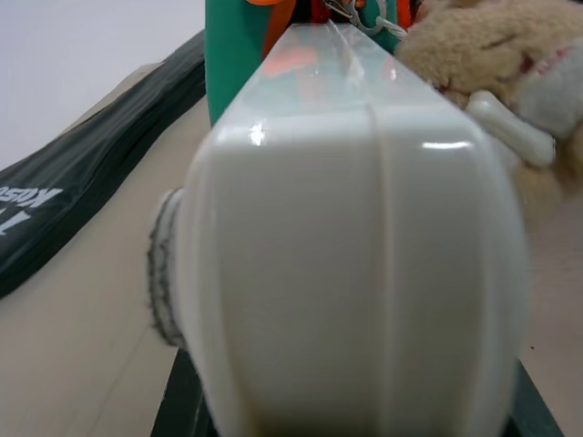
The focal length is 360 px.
- Does the spot at (326, 341) fall at a range of less than 3 centimeters from the camera?
(A) No (B) Yes
- A
- Does the spot at (203, 168) fall at a range of less than 5 centimeters from the camera?
(A) Yes (B) No
- B
- Does the spot at (438, 163) fall at a range of less than 10 centimeters from the camera?
(A) No (B) Yes
- B
- Does the spot at (453, 413) fall at a range of less than 3.3 centimeters from the camera?
(A) Yes (B) No
- B
- Does the spot at (523, 349) fall at a range of less than 32 centimeters from the camera?
(A) Yes (B) No
- A
